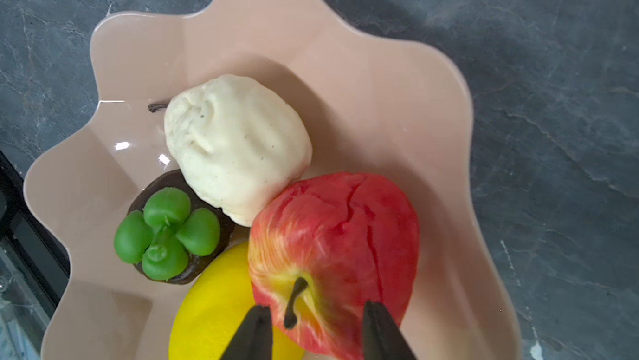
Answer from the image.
Between the red apple at (338,240) and the cream pear at (236,144), which sits farther from the robot's fingertips?
1. the red apple
2. the cream pear
2.
Which horizontal direction does the yellow lemon at (212,327) take toward the red apple at (338,240) in this image, right or left?
1. left
2. right
2.
Which way, up or down in the image, would the yellow lemon at (212,327) have to slide to end up at the cream pear at (236,144)?
1. up
2. down
1.
